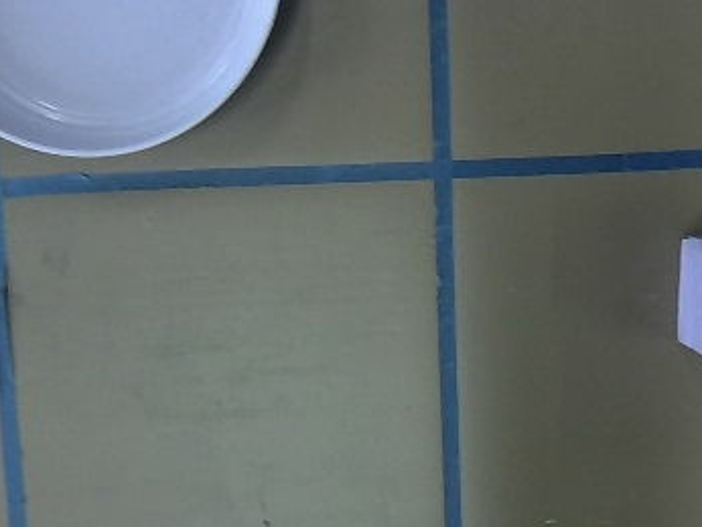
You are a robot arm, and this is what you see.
the point at <72, 146> observed depth - 50.3 centimeters
point-to-point distance the point at <339, 39>–the point at <449, 278> - 13.9 centimeters
the point at <623, 438> depth (from camera) - 50.2 centimeters
dist the point at <262, 369> to the point at <646, 396> - 21.1 centimeters
the point at <449, 278> distance from lens - 50.8 centimeters
